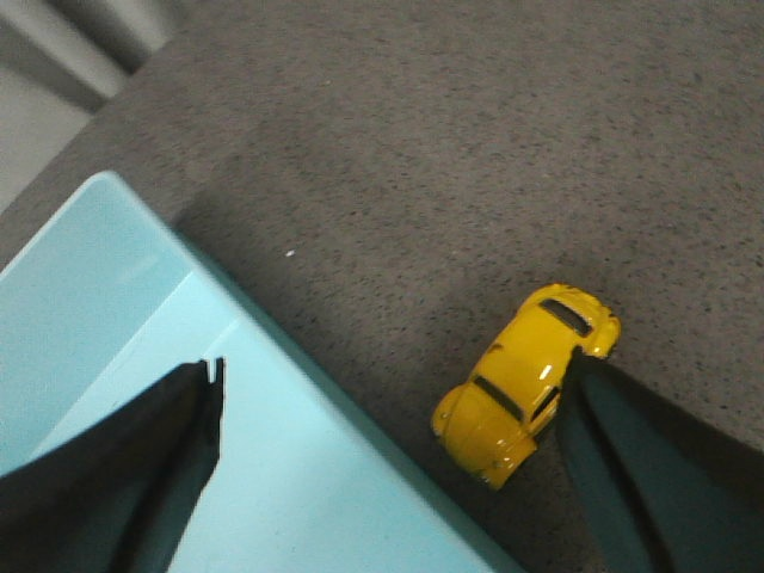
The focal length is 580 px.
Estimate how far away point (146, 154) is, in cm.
47.7
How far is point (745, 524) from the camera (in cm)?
6.3
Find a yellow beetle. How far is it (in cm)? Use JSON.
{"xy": [486, 420], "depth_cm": 27.4}
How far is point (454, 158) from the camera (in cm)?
37.4
